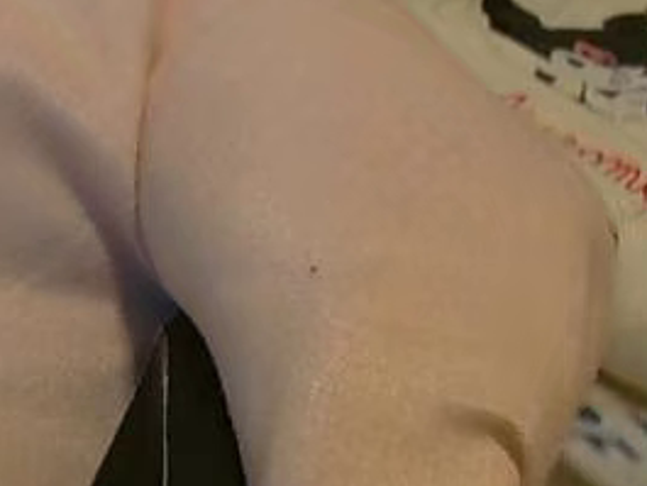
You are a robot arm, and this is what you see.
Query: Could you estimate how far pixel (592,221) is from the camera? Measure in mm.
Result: Around 104 mm
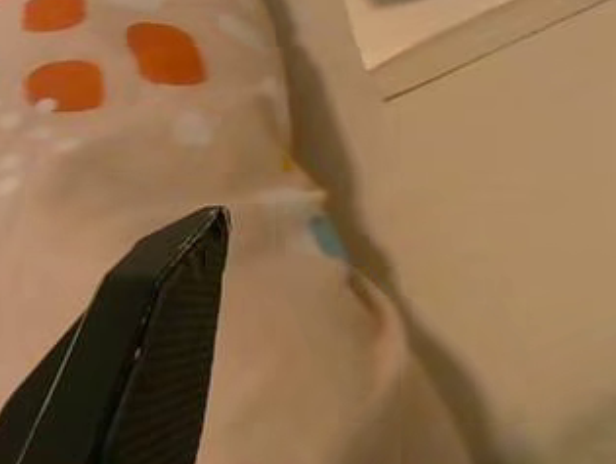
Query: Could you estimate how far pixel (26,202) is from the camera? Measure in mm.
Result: Around 205 mm
